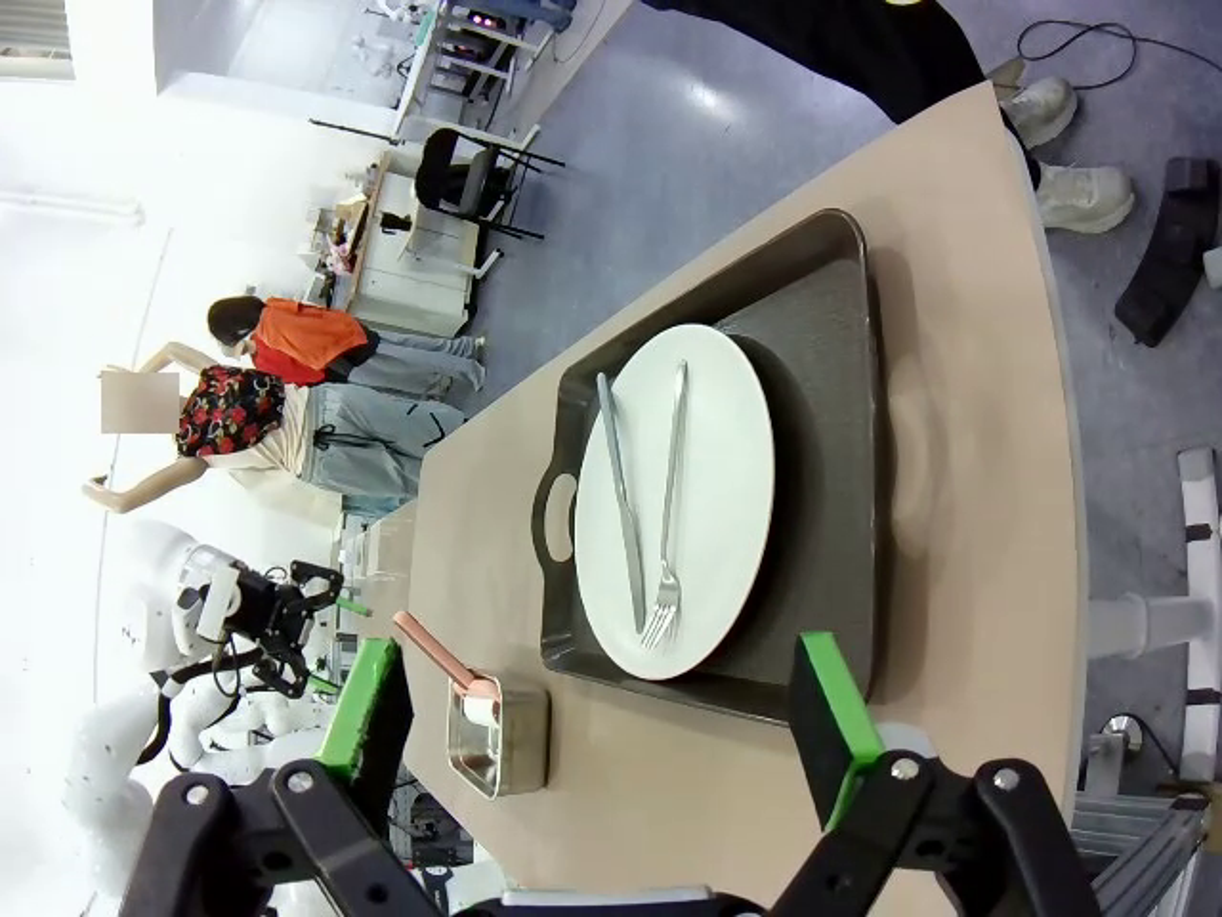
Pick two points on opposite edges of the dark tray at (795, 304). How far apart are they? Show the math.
Real size: about 29.8 cm
Opposite edges: (706, 279), (706, 707)
Apparent size = 707 - 279 = 428 px
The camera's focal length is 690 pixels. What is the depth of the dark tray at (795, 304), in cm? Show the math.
Depth = focal length * real size / apparent size = 690 * 29.8 / 428 = 48.0 cm
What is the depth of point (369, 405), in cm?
188.5
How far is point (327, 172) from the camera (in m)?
4.054
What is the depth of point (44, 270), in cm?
347.9
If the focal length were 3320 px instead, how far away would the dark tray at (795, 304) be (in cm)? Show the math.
Depth = focal length * real size / apparent size = 3320 * 29.8 / 428 = 231.2 cm
